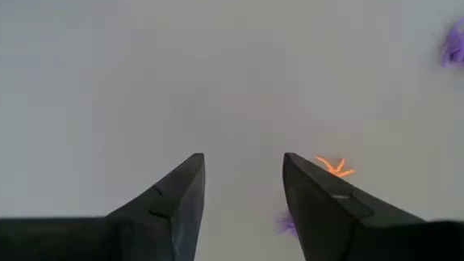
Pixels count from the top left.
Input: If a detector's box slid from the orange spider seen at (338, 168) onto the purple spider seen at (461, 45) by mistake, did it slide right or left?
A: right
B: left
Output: A
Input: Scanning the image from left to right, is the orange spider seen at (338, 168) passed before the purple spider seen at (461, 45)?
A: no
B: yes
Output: B
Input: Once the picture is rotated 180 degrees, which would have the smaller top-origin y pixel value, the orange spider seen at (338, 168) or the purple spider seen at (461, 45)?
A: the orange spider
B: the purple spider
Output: A
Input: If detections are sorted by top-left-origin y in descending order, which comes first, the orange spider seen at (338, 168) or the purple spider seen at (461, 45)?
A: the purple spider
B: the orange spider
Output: B
